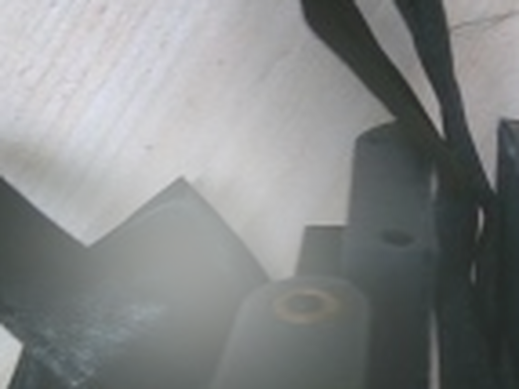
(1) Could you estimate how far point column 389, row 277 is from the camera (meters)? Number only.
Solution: 0.078
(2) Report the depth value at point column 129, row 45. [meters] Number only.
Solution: 0.130
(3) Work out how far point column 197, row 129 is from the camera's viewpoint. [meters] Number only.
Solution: 0.128
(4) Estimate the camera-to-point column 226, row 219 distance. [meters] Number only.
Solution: 0.127
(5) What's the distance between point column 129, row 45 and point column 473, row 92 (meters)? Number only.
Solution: 0.055
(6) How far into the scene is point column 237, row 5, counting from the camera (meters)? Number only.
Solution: 0.125
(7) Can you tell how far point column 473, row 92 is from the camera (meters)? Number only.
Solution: 0.116
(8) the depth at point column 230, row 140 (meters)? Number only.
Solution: 0.127
